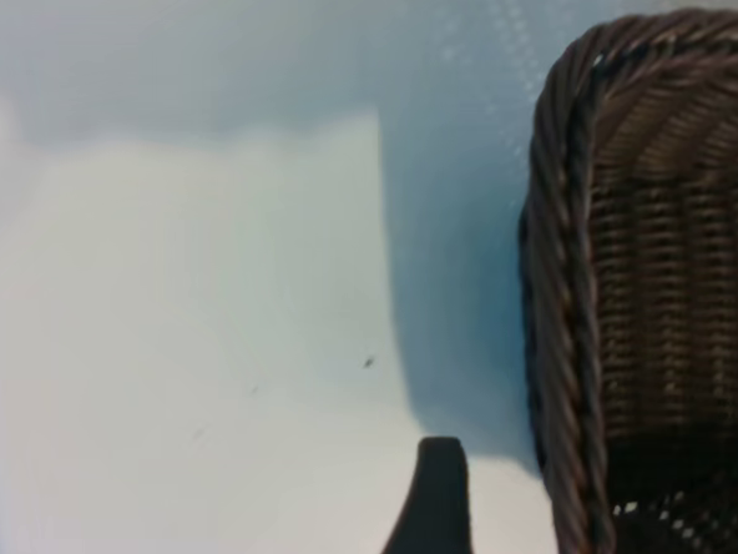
[request] i need the depth for point (x=577, y=208)
In centimetres, please.
[reply] 16.9 centimetres
[request] Range to point (x=116, y=379) in centimetres?
[reply] 23.2 centimetres
[request] how far apart point (x=464, y=197) and point (x=119, y=34)
In centimetres, please.
[reply] 13.8 centimetres
[request] Point (x=473, y=152) and point (x=152, y=530): distance in centimetres?
[reply] 18.4 centimetres
[request] Give the depth of point (x=152, y=530) relative to the camera. In centimetres, please.
[reply] 23.8 centimetres
